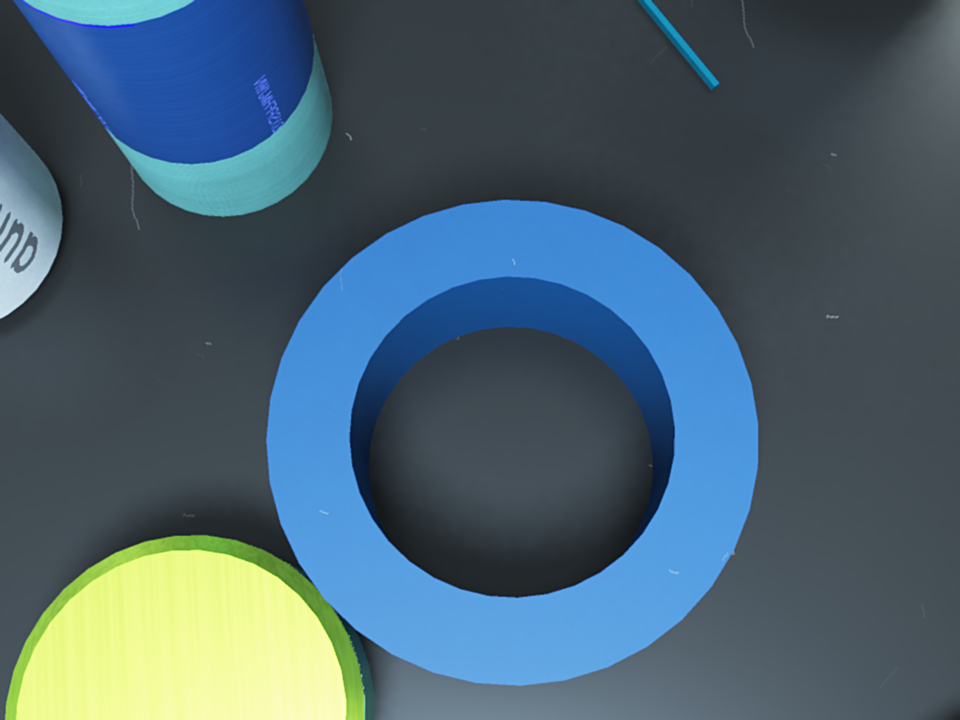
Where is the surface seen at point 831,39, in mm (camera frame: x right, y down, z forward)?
(101, -92, 393)

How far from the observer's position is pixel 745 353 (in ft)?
1.221

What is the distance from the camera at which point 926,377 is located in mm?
370

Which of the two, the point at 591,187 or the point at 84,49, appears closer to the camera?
the point at 84,49

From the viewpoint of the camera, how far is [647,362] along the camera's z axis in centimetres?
33.2

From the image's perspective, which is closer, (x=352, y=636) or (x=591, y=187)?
(x=352, y=636)

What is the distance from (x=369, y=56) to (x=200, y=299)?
0.085m

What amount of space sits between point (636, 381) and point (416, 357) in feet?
0.195

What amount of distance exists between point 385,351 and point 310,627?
6.8cm

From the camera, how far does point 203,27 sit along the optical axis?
11.13 inches

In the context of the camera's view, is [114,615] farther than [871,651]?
No

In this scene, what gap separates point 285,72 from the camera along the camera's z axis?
32.8 cm

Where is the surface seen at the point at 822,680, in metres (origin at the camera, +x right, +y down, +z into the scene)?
(0.088, 0.082, 0.352)

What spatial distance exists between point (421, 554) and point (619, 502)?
0.178ft

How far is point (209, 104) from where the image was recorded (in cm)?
31.4

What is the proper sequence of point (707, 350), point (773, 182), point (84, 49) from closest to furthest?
point (84, 49) < point (707, 350) < point (773, 182)

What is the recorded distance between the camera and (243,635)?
0.323 meters

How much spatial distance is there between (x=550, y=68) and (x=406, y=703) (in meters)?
0.181

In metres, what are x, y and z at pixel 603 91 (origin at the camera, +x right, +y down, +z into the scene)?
(0.035, -0.076, 0.390)

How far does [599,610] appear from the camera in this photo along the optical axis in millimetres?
310

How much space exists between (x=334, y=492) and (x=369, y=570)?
0.020 meters

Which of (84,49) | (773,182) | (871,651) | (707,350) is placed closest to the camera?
(84,49)

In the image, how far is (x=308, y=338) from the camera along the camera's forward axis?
0.325 m
